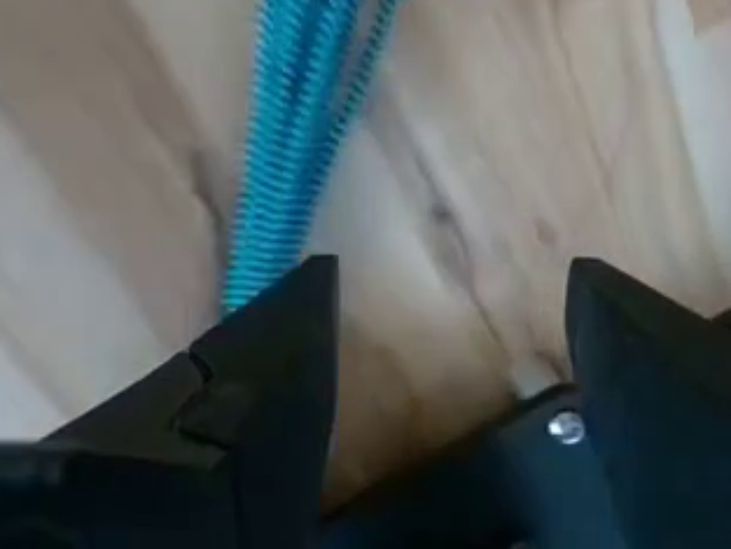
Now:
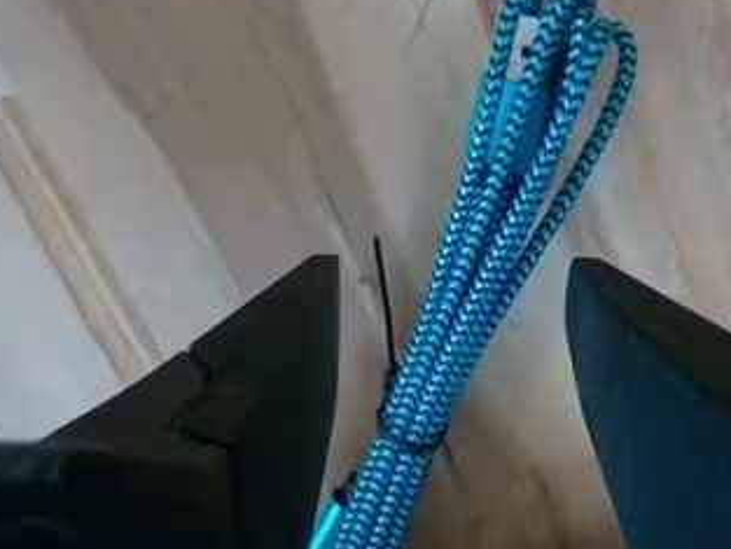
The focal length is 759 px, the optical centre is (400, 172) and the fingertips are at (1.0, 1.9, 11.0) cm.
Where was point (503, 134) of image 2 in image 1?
[288, 34]
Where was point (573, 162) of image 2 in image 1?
[358, 54]
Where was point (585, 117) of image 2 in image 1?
[364, 15]
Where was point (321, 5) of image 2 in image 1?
out of view
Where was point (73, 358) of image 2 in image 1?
out of view
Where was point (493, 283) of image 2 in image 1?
[301, 171]
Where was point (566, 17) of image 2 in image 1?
out of view
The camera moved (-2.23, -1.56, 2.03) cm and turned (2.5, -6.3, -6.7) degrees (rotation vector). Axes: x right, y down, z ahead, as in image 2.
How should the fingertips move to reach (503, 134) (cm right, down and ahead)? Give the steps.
Same point in image 1: (288, 34)
Lens distortion: small
With the camera's turn undone = (288, 34) rotated by (-2.5, 6.3, 6.7) degrees = (387, 62)
Parallax in x = 387 − 503 = -116 px
Pixels from centre = 387 − 400 = -13 px
Depth = (focal length × move right − pixels from centre × move ahead) / parallax = (759 × (-2.23) − (-13) × 2.03) / (-116) = (-1692.57 − (-26.39)) / (-116) = -1666.18 / (-116) = 14.4 cm
Right of the camera = (x − centre x) × depth / focal length = (503 − 400) × 14.4 / 759 = 2.0 cm
Down from the camera = (y − centre y) × depth / focal length = (134 − 172) × 14.4 / 759 = -0.7 cm
Offset = (right, down, depth) − fingertips = (2.0, -0.7, 14.4) − (1.0, 1.9, 11.0) = (1.0, -2.6, 3.4) cm
Between the fingers? no
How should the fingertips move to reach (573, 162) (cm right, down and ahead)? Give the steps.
Same point in image 1: (358, 54)
Lens distortion: small
With the camera's turn undone = (358, 54) rotated by (-2.5, 6.3, 6.7) degrees = (453, 88)
Parallax in x = 453 − 573 = -120 px
Pixels from centre = 453 − 400 = 53 px
Depth = (focal length × move right − pixels from centre × move ahead) / parallax = (759 × (-2.23) − 53 × 2.03) / (-120) = (-1692.57 − 107.59) / (-120) = -1800.16 / (-120) = 15.0 cm
Right of the camera = (x − centre x) × depth / focal length = (573 − 400) × 15.0 / 759 = 3.4 cm
Down from the camera = (y − centre y) × depth / focal length = (162 − 172) × 15.0 / 759 = -0.2 cm
Offset = (right, down, depth) − fingertips = (3.4, -0.2, 15.0) − (1.0, 1.9, 11.0) = (2.4, -2.1, 4.0) cm
Between the fingers? no
